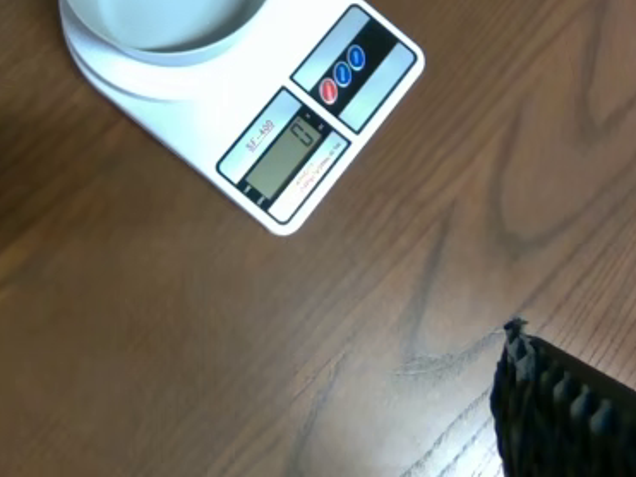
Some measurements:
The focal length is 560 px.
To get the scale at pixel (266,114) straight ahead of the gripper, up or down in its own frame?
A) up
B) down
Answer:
B
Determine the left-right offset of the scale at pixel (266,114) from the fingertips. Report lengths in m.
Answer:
right by 0.017 m
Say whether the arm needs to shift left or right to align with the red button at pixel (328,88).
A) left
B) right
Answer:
B
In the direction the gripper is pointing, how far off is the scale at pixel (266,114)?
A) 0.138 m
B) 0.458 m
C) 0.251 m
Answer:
C
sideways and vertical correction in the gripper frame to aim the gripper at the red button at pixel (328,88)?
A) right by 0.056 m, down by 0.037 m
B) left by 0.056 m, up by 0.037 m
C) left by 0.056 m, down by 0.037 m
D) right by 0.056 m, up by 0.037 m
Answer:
A
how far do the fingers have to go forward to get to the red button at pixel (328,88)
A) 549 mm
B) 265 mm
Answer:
B
